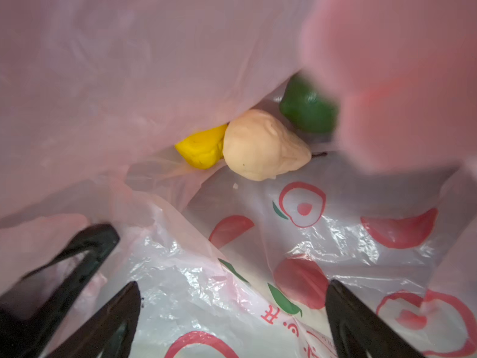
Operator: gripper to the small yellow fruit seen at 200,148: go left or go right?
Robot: left
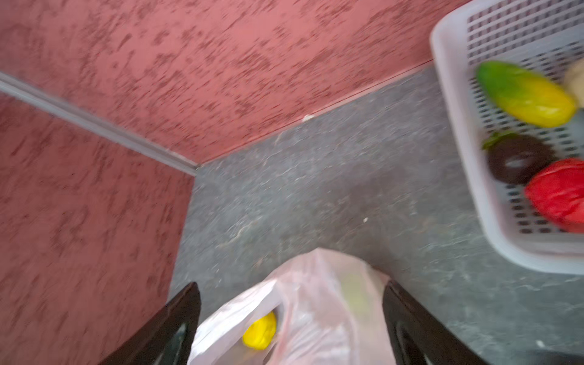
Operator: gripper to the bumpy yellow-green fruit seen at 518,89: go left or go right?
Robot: right
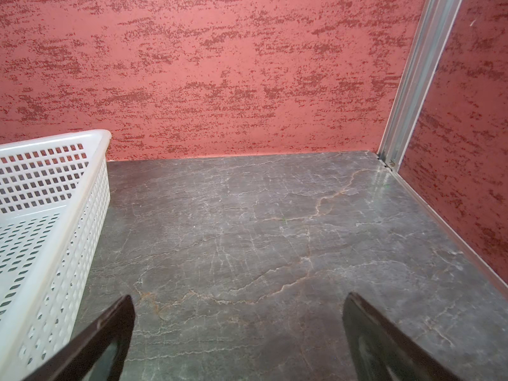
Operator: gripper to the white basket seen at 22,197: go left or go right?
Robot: left
